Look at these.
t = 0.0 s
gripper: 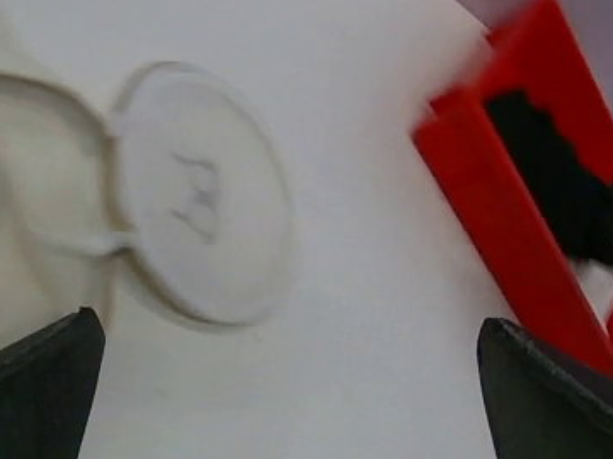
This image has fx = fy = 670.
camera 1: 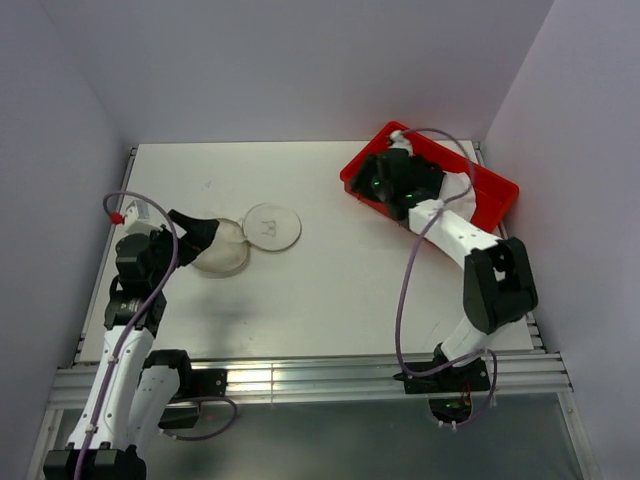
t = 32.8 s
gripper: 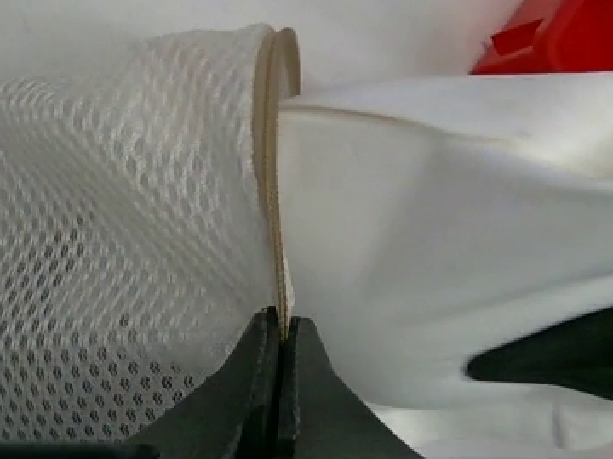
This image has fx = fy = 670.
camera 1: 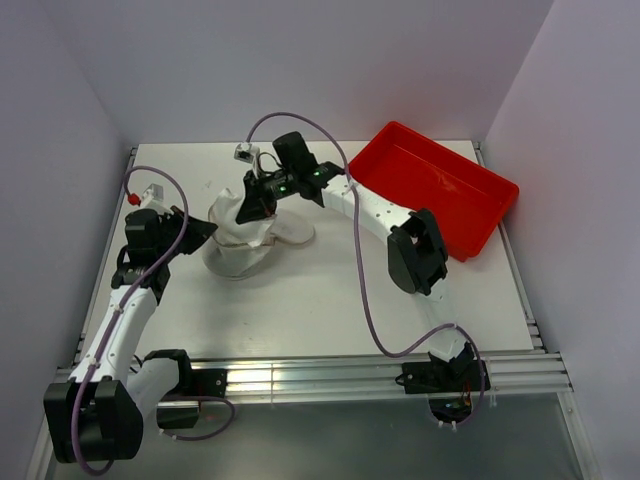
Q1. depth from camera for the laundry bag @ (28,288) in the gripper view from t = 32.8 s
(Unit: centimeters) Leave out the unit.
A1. 19.4

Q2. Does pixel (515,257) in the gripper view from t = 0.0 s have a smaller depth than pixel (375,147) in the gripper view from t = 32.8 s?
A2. no

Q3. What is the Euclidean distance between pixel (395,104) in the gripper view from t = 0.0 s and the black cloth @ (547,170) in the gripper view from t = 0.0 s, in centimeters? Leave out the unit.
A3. 20.1

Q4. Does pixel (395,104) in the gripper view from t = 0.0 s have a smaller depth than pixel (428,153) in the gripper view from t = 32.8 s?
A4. no

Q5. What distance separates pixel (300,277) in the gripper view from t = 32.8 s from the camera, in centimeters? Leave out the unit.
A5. 16.5

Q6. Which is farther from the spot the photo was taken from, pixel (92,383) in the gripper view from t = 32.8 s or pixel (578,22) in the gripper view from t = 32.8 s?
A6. pixel (578,22) in the gripper view from t = 32.8 s

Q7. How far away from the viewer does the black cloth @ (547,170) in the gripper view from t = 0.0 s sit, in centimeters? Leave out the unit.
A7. 68.9

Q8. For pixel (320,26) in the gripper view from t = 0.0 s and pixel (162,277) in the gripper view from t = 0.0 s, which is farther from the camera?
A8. pixel (320,26) in the gripper view from t = 0.0 s

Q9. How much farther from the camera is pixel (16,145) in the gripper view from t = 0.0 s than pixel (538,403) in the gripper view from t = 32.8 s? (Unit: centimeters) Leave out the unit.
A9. 10.3

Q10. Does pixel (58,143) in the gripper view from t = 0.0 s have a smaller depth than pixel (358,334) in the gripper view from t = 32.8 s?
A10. no

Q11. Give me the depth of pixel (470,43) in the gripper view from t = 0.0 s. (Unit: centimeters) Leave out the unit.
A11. 72.7

